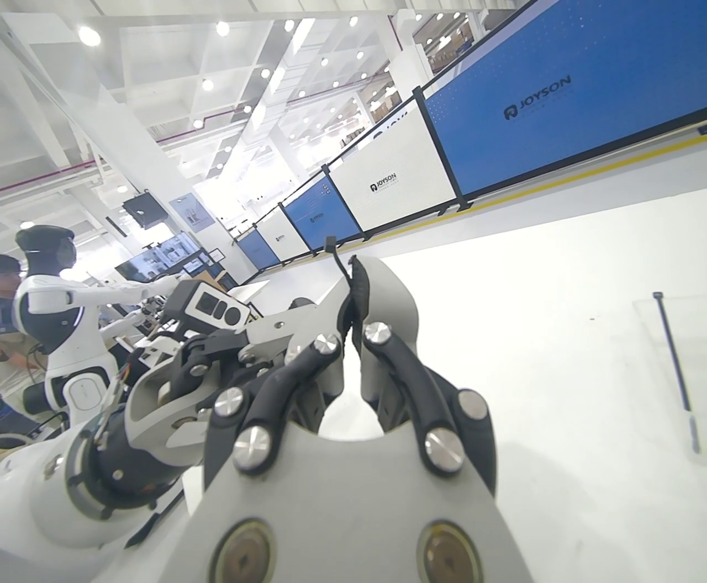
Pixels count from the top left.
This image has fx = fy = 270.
Tell me the distance from the viewpoint to pixel (236, 191).
Options: 10.82 m | 5.71 m | 3.02 m
Answer: 5.71 m
Checking: how far is pixel (117, 153) from my camera right now?
Options: 1.96 m | 1.01 m | 3.82 m
Answer: 3.82 m
Checking: how far is pixel (273, 350) from my camera right now?
Options: 0.47 m | 0.27 m | 0.08 m | 0.15 m
Answer: 0.15 m
What's the z-distance of pixel (333, 170) from the camera?
Options: 2.98 m | 6.45 m
Answer: 2.98 m
Pixel (149, 67) vs pixel (303, 168): is the first one farther from the camera?
Options: Yes | No
Answer: No
